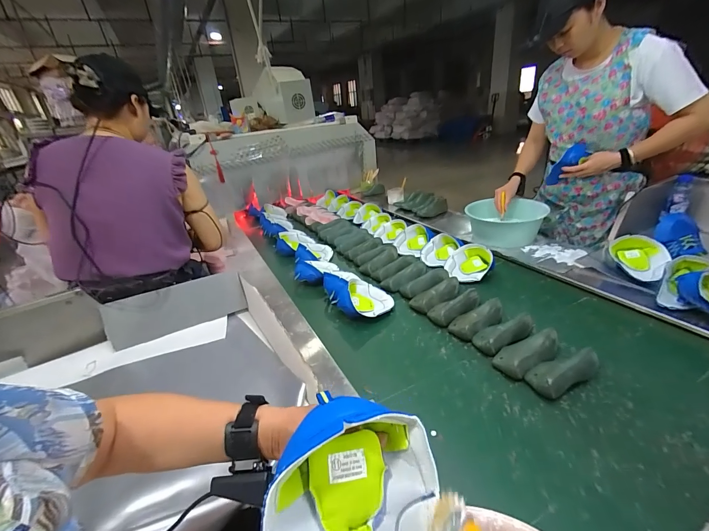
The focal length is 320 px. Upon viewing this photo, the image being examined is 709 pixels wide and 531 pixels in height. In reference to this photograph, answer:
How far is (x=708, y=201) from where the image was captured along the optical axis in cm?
120.5

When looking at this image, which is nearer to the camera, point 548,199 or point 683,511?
point 683,511

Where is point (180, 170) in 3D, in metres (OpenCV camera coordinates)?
(-0.537, -0.292, 1.000)

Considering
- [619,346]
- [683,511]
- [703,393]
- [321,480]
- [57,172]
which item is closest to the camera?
[321,480]

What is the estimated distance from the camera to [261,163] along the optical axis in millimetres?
2057

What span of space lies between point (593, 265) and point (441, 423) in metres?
0.851

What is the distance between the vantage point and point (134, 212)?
103.9cm

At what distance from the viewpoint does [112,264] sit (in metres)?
1.028

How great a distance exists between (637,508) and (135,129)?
1.487 meters

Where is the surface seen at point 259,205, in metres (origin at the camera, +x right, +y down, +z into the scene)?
(-0.676, -0.422, 2.300)

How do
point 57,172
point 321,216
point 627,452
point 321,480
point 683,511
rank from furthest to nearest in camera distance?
point 321,216
point 57,172
point 627,452
point 683,511
point 321,480

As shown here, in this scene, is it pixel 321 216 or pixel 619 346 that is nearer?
pixel 619 346

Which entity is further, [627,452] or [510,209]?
[510,209]

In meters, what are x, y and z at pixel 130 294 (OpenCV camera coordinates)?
(-0.641, 0.083, 0.927)

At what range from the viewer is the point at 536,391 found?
0.692m

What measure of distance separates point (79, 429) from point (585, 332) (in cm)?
106.5

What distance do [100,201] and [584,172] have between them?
1.627 metres

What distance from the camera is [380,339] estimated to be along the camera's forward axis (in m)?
0.905

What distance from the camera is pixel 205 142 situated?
1.832 metres

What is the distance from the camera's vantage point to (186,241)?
1.087 m

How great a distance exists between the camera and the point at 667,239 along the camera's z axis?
40.28 inches

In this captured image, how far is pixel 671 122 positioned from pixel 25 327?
1.960m

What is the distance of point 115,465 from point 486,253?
44.69 inches
